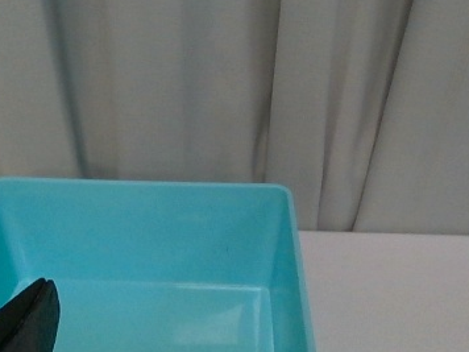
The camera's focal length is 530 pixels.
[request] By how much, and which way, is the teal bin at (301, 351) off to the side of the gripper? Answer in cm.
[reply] Right: 4 centimeters.
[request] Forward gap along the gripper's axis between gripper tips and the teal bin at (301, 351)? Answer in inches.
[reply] 5 inches.
